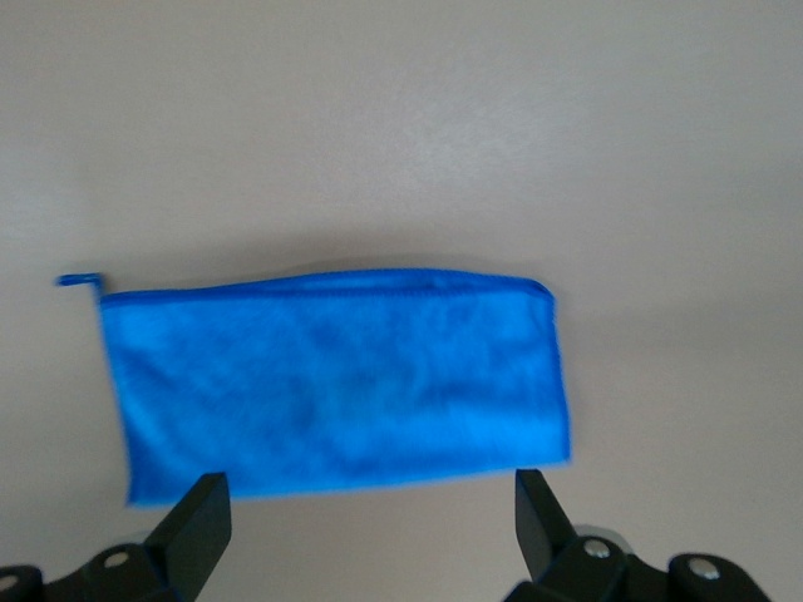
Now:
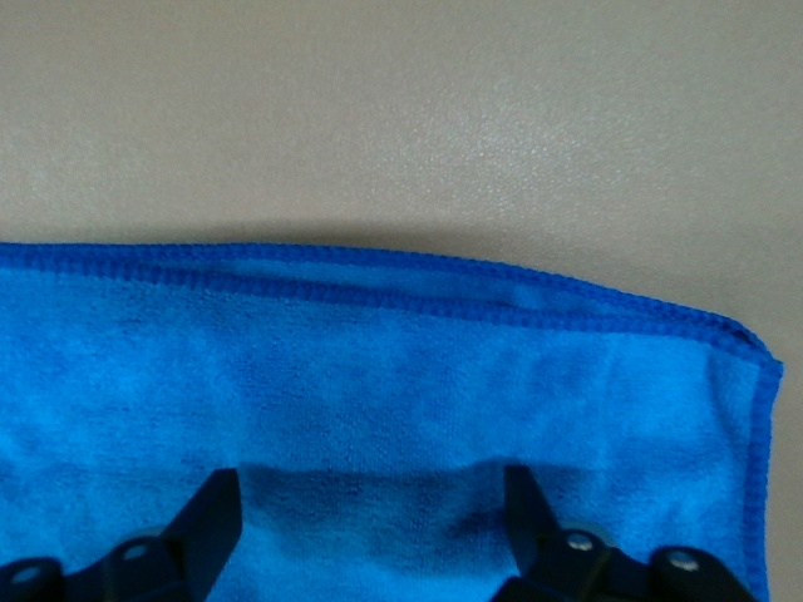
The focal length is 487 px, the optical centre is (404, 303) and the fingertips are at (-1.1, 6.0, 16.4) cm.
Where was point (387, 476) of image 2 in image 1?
[387, 372]
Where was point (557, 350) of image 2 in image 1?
[456, 304]
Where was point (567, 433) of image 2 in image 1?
[467, 342]
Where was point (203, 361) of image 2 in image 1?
[294, 332]
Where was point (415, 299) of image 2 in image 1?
[389, 290]
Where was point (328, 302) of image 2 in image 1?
[349, 297]
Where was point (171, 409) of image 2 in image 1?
[282, 356]
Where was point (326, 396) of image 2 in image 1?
[354, 340]
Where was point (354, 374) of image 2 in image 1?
[365, 328]
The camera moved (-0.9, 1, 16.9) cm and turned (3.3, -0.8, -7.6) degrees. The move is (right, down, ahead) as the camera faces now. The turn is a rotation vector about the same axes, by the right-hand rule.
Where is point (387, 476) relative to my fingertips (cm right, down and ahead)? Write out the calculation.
Same point in image 1: (387, 372)
Lens distortion: small
Without the rotation = (387, 372) rotated by (-3.3, 0.8, 7.6) degrees = (383, 398)
Shift in y = 398 - 476 = -78 px
Pixels from centre = 398 - 303 = 95 px
Depth = (focal length · move down - pixels from centre · move ahead) / shift = (487 · 1 - 95 · 16.9) / (-78) = (487 - 1605.5) / (-78) = -1118.5 / (-78) = 14.3 cm
Right of the camera = (x - centre x) · depth / focal length = (387 - 404) · 14.3 / 487 = -0.5 cm
Down from the camera = (y - centre y) · depth / focal length = (476 - 303) · 14.3 / 487 = 5.1 cm
From the fingertips = (right, down, depth) - fingertips = (-0.5, 5.1, 14.3) - (-1.1, 6.0, 16.4) = (0.6, -0.9, -2.1) cm
Would the fingertips close on that exact spot? maybe
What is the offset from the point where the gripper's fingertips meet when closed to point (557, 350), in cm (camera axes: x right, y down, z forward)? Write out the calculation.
Same point in image 1: (456, 304)
Lens distortion: small
Without the rotation = (456, 304) rotated by (-3.3, 0.8, 7.6) degrees = (461, 339)
Shift in x = 461 - 557 = -96 px
Pixels from centre = 461 - 404 = 57 px
Depth = (focal length · move right - pixels from centre · move ahead) / shift = (487 · (-0.9) - 57 · 16.9) / (-96) = (-438.3 - 963.3) / (-96) = -1401.6 / (-96) = 14.6 cm
Right of the camera = (x - centre x) · depth / focal length = (557 - 404) · 14.6 / 487 = 4.6 cm
Down from the camera = (y - centre y) · depth / focal length = (350 - 303) · 14.6 / 487 = 1.4 cm
From the fingertips = (right, down, depth) - fingertips = (4.6, 1.4, 14.6) - (-1.1, 6.0, 16.4) = (5.7, -4.6, -1.8) cm
Would the fingertips close on that exact spot? no
